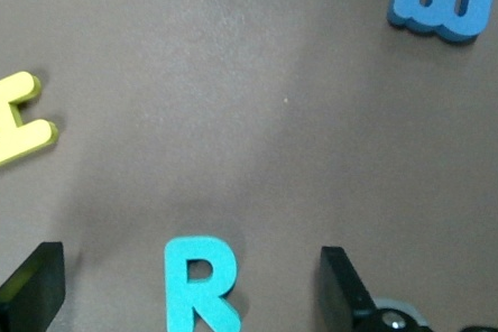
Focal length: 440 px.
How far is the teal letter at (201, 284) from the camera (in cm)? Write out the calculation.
Physical span ≈ 2.8 cm
Edge pixels: (199, 237), (203, 320)
Apparent span = √((203 − 199)² + (320 − 237)²) = 83 px
Depth = focal length × physical span ÷ apparent span = 440 × 2.8 ÷ 83 = 14.8 cm
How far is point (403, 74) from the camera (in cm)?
17.1
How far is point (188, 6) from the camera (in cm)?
17.8
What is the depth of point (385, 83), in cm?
17.1
